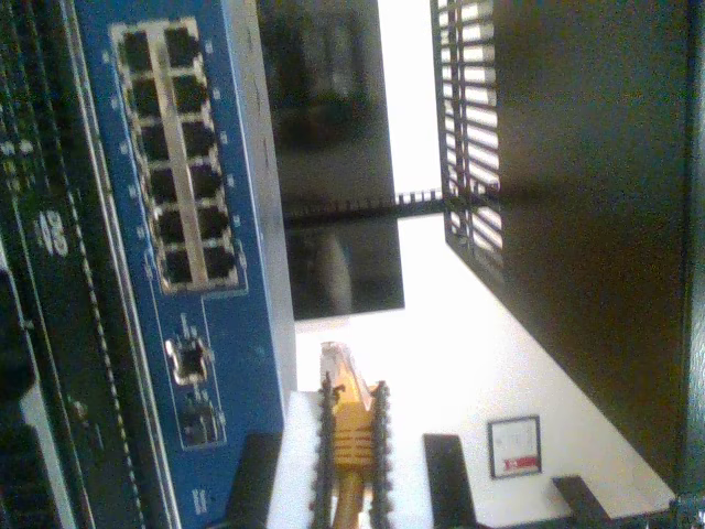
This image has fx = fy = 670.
How much extra distance from the camera does the spot at 444,69 have compared with the spot at 663,235?
about 0.3 meters

What is the depth value of the spot at 486,510?
about 4.3 meters

From this vantage point, how far off is the spot at 590,427?
about 4.2 meters

Guess how far the spot at 429,316 is from the lens.
about 3.8 meters

need distance the spot at 663,235 to the spot at 444,69
about 0.4 meters

What's the depth to the spot at 407,331?
about 3.7 meters

How far apart are the spot at 407,331 and the spot at 486,510 in real space, point to point?
about 1.5 meters

